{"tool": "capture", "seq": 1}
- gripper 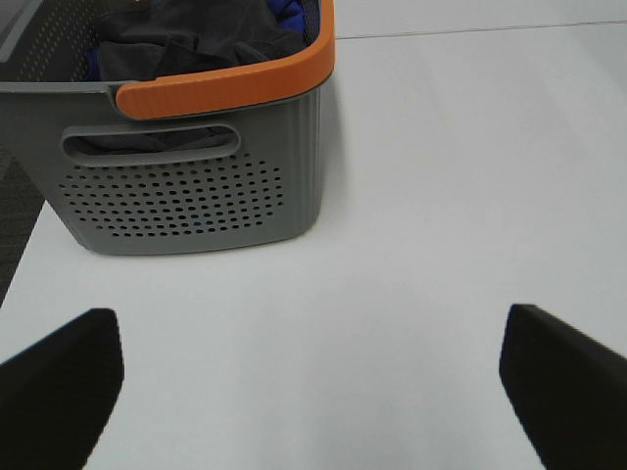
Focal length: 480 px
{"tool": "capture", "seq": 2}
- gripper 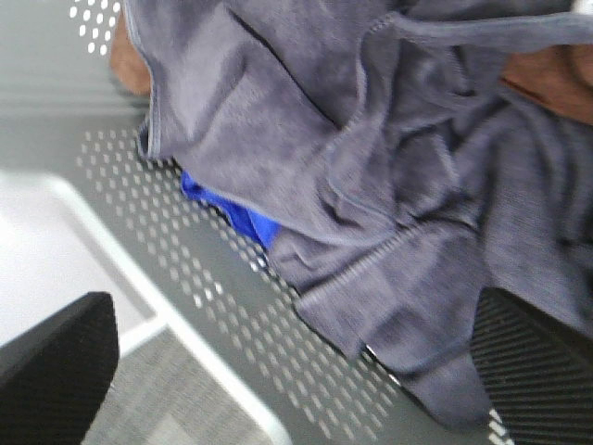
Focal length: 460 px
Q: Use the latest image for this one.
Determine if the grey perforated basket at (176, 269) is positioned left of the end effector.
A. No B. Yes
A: B
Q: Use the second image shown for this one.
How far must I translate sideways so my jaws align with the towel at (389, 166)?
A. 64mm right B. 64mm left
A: A
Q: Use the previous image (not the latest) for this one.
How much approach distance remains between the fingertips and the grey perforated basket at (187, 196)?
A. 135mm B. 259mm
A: B
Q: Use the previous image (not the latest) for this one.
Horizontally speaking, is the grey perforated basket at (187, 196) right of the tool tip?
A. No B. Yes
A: A
